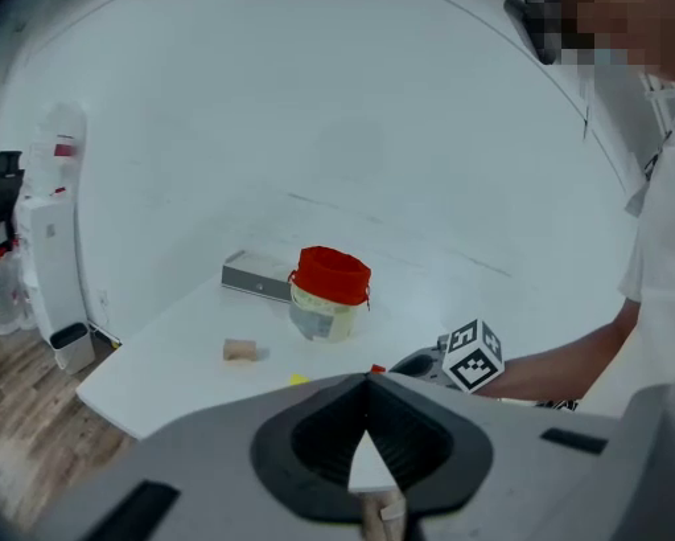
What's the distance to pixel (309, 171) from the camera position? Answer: Around 61.8 centimeters.
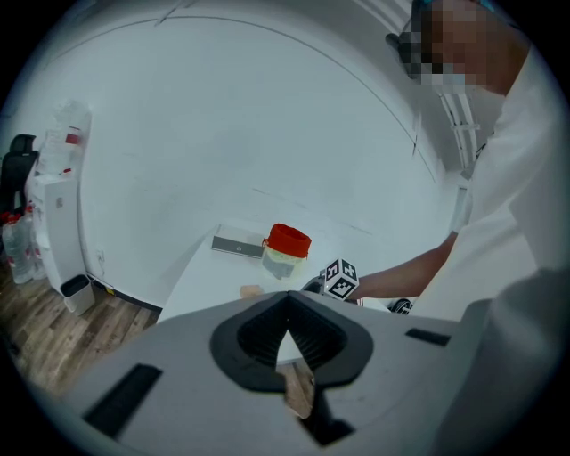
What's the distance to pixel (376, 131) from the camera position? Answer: Around 74.6 centimeters.
